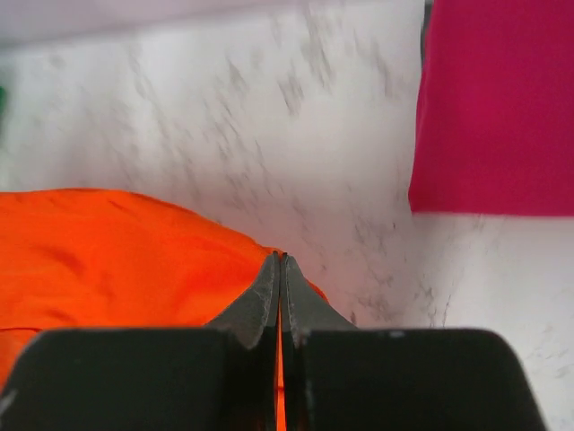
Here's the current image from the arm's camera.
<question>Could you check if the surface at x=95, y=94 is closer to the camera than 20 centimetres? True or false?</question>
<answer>false</answer>
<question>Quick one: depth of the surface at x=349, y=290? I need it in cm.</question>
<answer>34.4 centimetres</answer>
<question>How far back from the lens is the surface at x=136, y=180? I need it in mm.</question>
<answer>461 millimetres</answer>
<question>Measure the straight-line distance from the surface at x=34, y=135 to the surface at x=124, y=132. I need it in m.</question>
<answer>0.188 metres</answer>
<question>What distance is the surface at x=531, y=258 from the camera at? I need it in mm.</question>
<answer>295 millimetres</answer>
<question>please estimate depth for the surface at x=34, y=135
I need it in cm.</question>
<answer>54.9 centimetres</answer>
